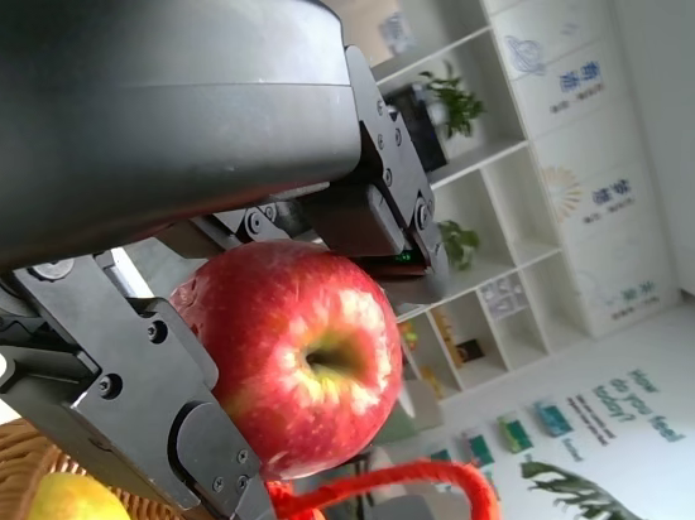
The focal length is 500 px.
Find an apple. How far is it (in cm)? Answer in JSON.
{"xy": [297, 328], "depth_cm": 12.2}
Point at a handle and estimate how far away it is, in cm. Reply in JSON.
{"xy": [340, 491], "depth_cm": 25.3}
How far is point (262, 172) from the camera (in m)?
0.080
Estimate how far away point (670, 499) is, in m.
2.557
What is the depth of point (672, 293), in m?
3.714
